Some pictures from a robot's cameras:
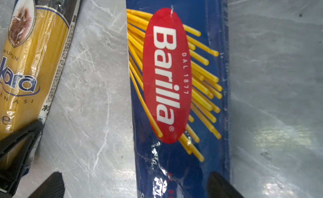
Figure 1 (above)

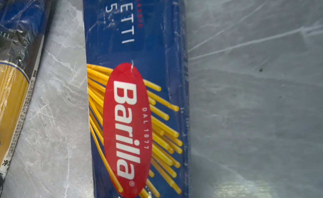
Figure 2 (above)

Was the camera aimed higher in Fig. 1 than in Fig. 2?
no

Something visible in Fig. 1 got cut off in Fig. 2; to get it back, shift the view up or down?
down

